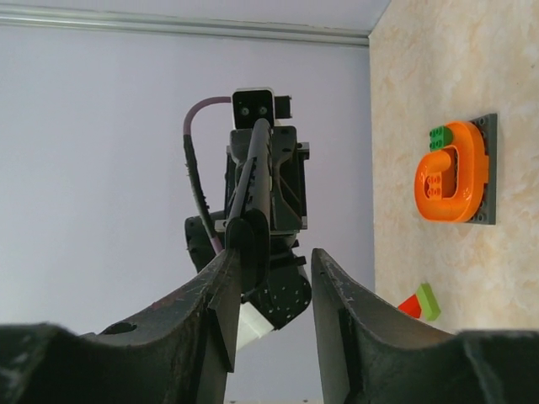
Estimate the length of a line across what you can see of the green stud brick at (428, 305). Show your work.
Real span ~ 5.1 cm
Edges: (420, 285), (434, 319)
Span in the image = sqrt((434 - 420)**2 + (319 - 285)**2) = 37 px
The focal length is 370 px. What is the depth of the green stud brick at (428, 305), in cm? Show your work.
Depth = focal length * real span / span in the image = 370 * 5.1 / 37 = 51.0 cm
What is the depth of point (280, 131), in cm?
33.2
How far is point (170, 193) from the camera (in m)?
0.809
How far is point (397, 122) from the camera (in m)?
0.686
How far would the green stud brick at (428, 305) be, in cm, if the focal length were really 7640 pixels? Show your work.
Depth = focal length * real span / span in the image = 7640 * 5.1 / 37 = 1053.1 cm
